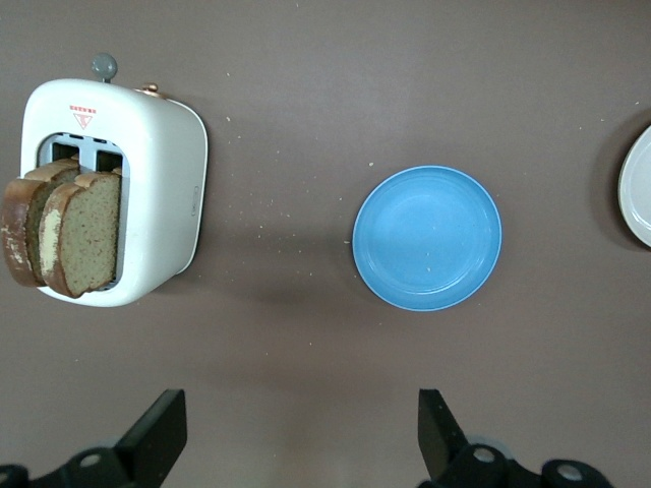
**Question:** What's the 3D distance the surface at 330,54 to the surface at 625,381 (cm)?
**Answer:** 64.1 cm

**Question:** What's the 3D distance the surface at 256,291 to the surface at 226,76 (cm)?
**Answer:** 29.0 cm

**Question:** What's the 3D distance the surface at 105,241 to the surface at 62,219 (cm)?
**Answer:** 6.6 cm

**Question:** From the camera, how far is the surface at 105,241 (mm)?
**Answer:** 375 mm

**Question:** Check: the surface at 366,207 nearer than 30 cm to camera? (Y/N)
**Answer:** N

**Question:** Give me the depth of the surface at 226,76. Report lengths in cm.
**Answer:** 50.1 cm

